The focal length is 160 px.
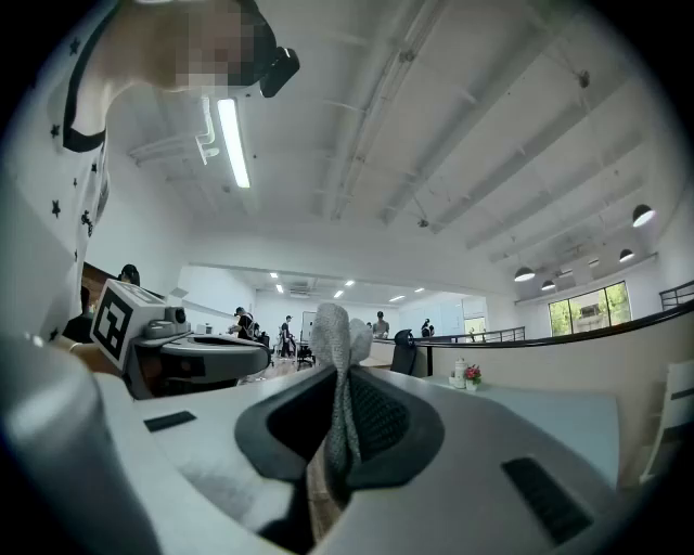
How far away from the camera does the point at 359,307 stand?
5.12m

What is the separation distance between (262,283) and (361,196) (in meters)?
4.34

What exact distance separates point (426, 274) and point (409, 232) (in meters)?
1.10

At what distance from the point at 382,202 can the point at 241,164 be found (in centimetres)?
252.7

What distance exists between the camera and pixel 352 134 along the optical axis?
1622mm

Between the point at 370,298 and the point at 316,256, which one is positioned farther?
the point at 370,298

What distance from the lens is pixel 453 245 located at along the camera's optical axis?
13.271 ft

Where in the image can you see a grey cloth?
(344, 339)

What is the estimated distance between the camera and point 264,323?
16.658 feet

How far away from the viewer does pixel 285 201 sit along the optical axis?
2836 millimetres

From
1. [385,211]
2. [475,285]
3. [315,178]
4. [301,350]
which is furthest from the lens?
[301,350]

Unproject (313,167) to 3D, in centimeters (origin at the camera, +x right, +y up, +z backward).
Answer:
(-53.8, 177.9, -221.7)

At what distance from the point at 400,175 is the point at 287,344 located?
5527 millimetres

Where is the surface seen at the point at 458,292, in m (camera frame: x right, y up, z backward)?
(2.986, -0.300, -3.942)

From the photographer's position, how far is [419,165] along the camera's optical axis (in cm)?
222.0

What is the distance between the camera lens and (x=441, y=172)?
91.77 inches

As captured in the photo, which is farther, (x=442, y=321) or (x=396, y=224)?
(x=442, y=321)

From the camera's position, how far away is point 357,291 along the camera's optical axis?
506.3cm
